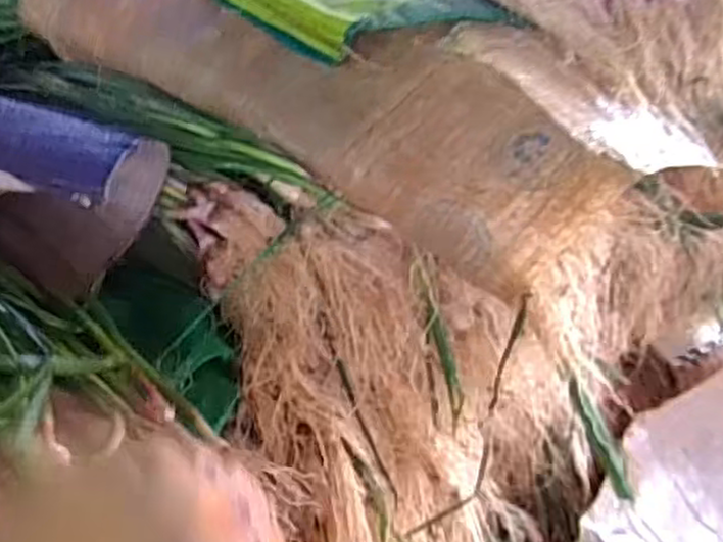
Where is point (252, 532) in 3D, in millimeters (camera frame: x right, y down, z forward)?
(-48, 109, 317)

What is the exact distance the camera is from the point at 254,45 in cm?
54.2

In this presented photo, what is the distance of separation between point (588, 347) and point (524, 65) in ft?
1.140

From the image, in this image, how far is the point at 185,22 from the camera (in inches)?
22.72

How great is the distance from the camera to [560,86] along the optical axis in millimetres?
522

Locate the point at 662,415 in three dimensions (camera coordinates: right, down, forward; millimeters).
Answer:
(315, 151, 891)

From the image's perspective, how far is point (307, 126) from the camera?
20.51 inches

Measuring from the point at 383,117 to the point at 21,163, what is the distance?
26.6 centimetres

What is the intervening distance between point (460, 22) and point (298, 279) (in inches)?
8.85

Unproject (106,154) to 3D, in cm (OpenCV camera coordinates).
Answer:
(-18.5, -8.4, 50.2)

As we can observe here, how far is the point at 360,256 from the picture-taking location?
0.566 metres

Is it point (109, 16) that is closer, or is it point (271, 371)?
point (271, 371)

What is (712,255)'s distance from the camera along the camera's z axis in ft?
2.571

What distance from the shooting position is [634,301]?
85.3 cm

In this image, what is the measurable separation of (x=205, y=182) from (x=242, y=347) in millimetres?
140

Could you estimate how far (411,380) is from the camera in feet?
1.865

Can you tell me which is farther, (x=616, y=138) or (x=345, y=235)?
(x=345, y=235)

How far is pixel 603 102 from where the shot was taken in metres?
0.528

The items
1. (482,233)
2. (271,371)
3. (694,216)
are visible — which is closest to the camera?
(482,233)

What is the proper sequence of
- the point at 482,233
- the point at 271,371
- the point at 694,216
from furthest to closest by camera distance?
1. the point at 694,216
2. the point at 271,371
3. the point at 482,233

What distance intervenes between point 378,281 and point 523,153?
0.149 metres

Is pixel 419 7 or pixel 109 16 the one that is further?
pixel 109 16

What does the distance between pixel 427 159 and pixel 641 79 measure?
0.606 feet
